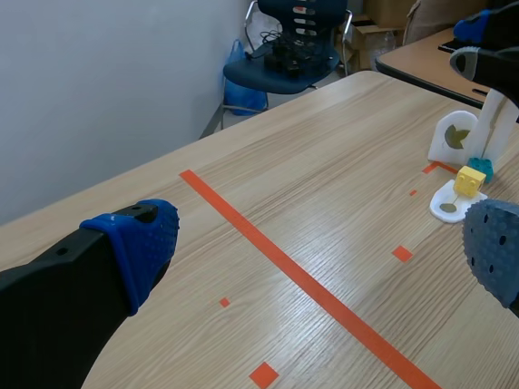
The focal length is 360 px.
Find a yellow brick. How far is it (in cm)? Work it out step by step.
Pixel: (468, 184)
Edges: (463, 195), (473, 170)
Apparent span = sqrt((473 - 463)^2 + (195 - 170)^2) = 27 px
Actual span: about 3.9 cm
Depth = focal length * actual span / apparent span = 360 * 3.9 / 27 = 52.0 cm
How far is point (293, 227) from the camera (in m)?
0.467
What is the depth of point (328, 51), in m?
1.752
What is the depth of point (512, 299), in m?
0.092
